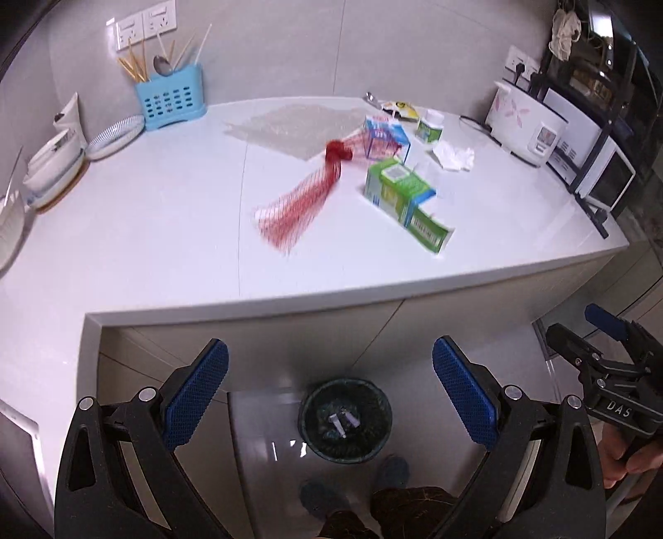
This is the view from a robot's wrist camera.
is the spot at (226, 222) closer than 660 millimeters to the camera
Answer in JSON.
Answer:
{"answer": true}
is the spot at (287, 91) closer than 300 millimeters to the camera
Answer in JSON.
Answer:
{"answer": false}
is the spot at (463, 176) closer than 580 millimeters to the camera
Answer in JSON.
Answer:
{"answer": true}
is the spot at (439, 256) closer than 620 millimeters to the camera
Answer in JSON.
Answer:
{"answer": true}
